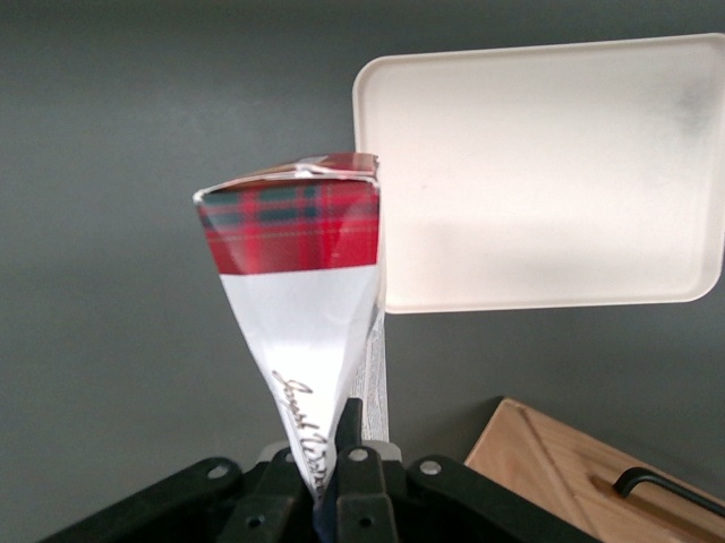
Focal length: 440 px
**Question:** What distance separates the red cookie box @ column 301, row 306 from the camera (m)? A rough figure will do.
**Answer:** Maybe 0.11 m.

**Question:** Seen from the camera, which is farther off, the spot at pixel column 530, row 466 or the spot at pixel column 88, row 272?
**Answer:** That would be the spot at pixel column 88, row 272.

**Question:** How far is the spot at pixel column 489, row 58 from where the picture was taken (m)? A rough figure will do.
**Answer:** 0.43 m.

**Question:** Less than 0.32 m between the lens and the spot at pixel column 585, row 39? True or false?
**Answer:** False.

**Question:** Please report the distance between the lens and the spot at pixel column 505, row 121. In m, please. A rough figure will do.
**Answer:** About 0.44 m.

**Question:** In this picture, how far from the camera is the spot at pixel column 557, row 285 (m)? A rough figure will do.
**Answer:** Estimated at 0.48 m.

